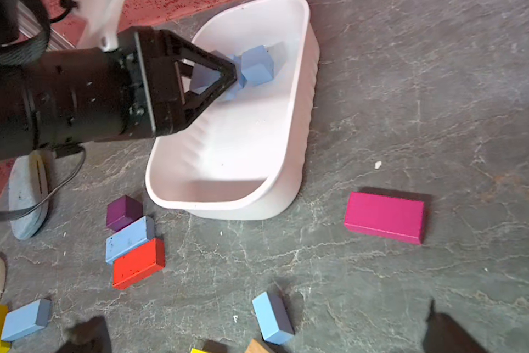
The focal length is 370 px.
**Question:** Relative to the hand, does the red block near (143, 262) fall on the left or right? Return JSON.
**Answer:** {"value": "left"}

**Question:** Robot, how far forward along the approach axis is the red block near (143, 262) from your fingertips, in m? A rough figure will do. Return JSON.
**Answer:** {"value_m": 0.23}

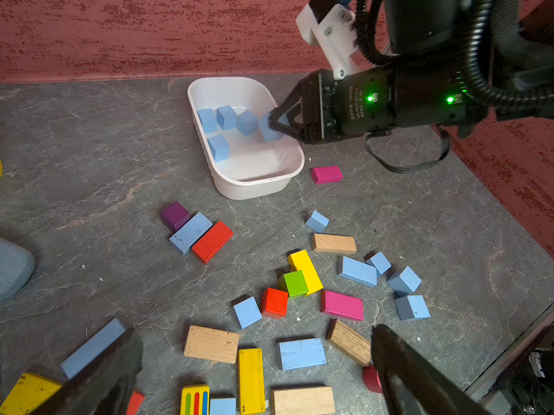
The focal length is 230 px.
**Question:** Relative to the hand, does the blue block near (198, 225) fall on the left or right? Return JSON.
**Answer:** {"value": "left"}

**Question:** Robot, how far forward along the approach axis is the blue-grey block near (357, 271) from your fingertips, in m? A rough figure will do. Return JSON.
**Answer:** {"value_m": 0.23}

